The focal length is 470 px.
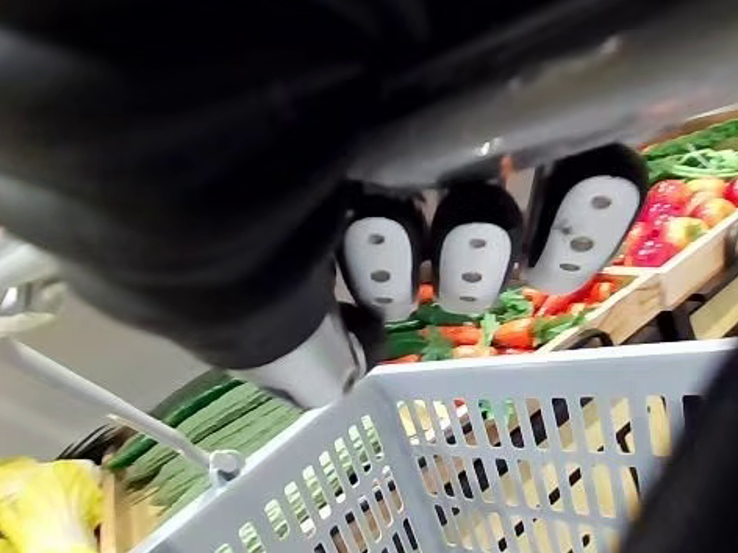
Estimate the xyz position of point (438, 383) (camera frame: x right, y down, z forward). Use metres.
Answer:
(0.045, 0.068, 0.293)

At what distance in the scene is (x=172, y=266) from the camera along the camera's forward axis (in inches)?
2.47

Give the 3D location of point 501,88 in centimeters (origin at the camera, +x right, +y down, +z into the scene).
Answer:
(1.7, -2.4, 6.3)

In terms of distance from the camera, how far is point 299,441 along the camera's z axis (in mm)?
269

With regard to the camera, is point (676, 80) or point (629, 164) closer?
point (676, 80)

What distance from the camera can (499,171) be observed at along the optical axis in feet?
0.241

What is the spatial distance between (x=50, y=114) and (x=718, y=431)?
0.447 feet

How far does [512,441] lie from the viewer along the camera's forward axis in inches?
11.29

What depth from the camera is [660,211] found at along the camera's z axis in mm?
827

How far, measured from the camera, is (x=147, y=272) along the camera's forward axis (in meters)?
0.064

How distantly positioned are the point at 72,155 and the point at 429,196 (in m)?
0.049

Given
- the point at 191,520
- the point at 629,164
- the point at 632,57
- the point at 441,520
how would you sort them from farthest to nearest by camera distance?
the point at 441,520 → the point at 191,520 → the point at 629,164 → the point at 632,57

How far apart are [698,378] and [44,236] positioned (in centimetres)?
24.7

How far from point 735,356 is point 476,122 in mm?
91

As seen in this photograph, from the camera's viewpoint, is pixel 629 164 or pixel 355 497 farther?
pixel 355 497

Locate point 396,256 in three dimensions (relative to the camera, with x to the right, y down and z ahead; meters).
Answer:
(0.005, -0.003, 0.086)

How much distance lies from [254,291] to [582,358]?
0.805 feet

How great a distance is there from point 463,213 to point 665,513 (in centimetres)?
9.5

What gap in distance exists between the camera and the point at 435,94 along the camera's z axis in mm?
66

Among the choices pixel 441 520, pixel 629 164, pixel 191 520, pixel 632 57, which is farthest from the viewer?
pixel 441 520

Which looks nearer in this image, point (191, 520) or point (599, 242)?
point (599, 242)

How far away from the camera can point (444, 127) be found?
68mm

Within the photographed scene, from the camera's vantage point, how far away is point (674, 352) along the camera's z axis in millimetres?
228
